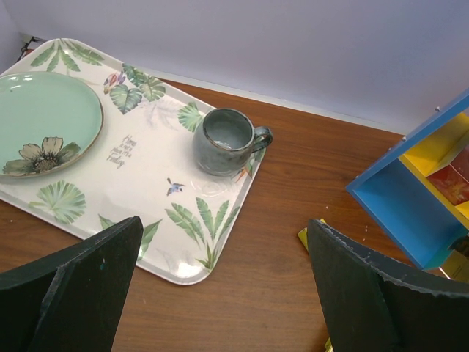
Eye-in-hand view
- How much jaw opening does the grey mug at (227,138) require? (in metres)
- Probably around 0.106 m.
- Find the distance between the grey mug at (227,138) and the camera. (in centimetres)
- Approximately 46.6 cm.
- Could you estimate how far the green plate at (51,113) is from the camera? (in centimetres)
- 45.3 cm.
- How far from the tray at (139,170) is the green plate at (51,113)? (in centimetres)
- 16.9 cm or so.
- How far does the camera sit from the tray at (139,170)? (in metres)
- The tray at (139,170) sits about 0.456 m away.
